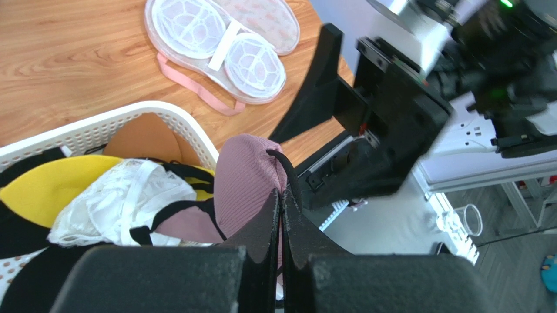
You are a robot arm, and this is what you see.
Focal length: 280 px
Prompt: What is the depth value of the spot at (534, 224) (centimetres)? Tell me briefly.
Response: Looking through the camera, the spot at (534, 224) is about 236.3 cm away.

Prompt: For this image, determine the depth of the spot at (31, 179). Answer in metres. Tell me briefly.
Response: From where the picture was taken, the spot at (31, 179) is about 0.339 m away.

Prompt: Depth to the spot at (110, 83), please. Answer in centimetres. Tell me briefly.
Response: The camera sees the spot at (110, 83) at a depth of 49.0 cm.

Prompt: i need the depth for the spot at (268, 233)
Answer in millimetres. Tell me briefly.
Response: The depth of the spot at (268, 233) is 88 mm.

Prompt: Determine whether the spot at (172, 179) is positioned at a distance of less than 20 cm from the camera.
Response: nope

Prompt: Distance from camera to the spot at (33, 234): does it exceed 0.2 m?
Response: yep

